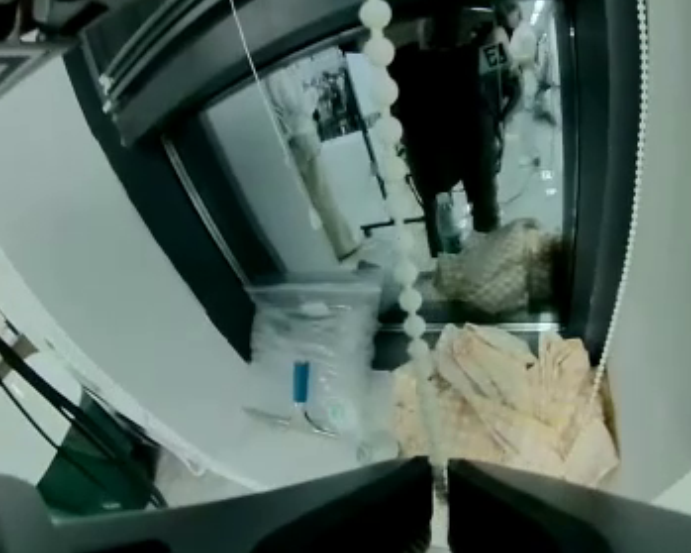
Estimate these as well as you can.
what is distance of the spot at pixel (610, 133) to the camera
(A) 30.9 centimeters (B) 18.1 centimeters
B
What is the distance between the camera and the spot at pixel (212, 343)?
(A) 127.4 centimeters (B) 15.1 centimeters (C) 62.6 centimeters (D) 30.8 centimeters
C
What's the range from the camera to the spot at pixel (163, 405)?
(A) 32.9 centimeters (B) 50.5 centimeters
B
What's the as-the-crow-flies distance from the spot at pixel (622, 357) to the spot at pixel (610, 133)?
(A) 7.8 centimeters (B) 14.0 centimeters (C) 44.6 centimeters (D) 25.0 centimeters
D
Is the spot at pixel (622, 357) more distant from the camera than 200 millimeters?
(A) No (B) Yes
B
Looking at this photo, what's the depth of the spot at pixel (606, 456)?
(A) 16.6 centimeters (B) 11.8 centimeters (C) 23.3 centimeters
C
